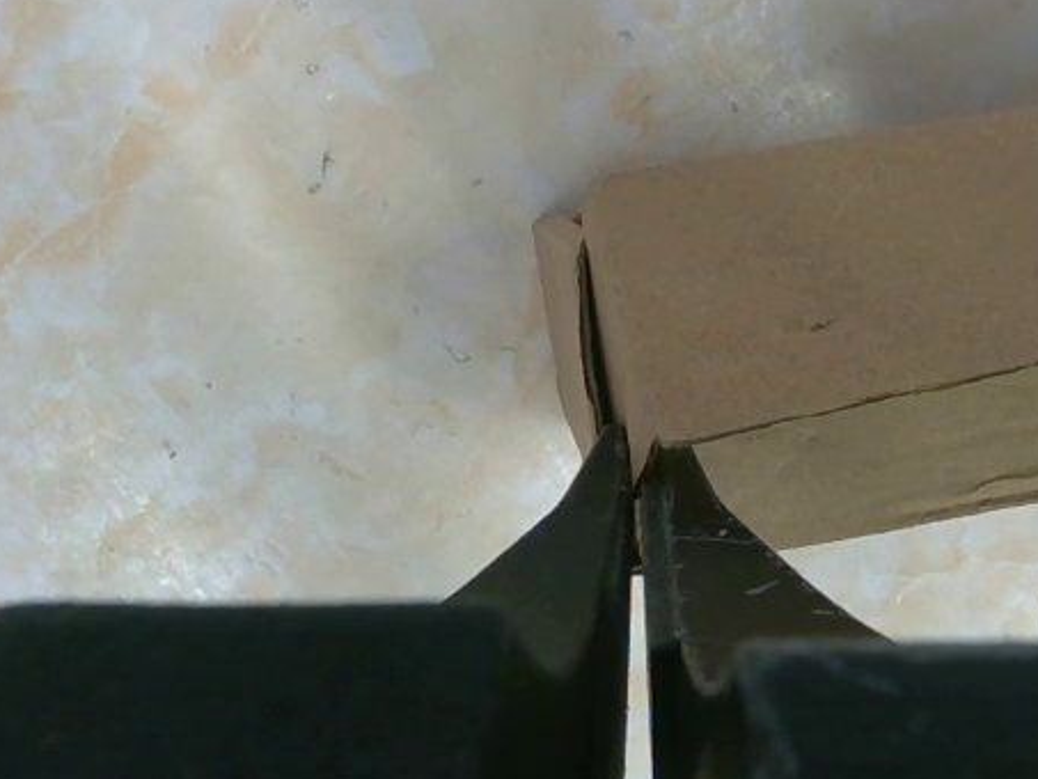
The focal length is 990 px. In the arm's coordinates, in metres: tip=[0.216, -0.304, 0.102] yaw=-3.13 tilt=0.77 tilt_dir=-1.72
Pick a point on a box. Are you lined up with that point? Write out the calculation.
Box: at (995, 310)
Going straight down, the gripper lands at: (586, 355)
Offset right in the image: about 0.045 m
Offset up in the image: about 0.021 m
Image right, in the arm's axes = (cos(yaw), sin(yaw)) = (cos(-3.13), sin(-3.13)) = (-1.000, -0.012)
Image up, in the arm's axes = (-sin(yaw), cos(yaw)) = (0.012, -1.000)
Move = offset right * image right + offset up * image up = 0.045 * (-1.000, -0.012) + 0.021 * (0.012, -1.000) = (-0.045, -0.022) m
Goal = tip + move = (0.216, -0.304) + (-0.045, -0.022) = (0.171, -0.326) m
Length of the move = sqrt((-0.045)^2 + (-0.022)^2) = 0.050 m
Lined up (within 0.02 m)? 0.050 >= 0.02, so no
